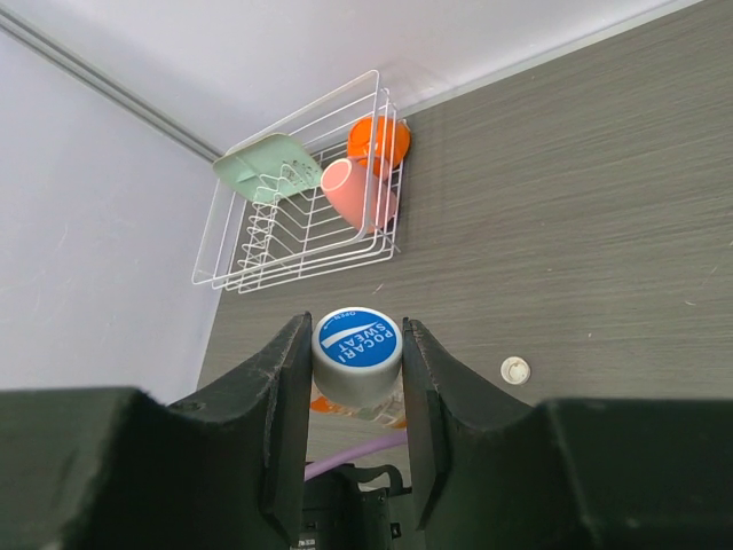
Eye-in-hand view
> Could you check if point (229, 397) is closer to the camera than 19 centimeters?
yes
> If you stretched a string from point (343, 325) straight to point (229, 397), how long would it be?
about 6.2 centimeters
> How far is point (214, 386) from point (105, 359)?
about 88.5 centimeters
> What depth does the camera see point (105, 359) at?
about 82.9 centimeters
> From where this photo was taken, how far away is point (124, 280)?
about 87.0 centimeters
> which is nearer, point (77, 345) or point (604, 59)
point (604, 59)
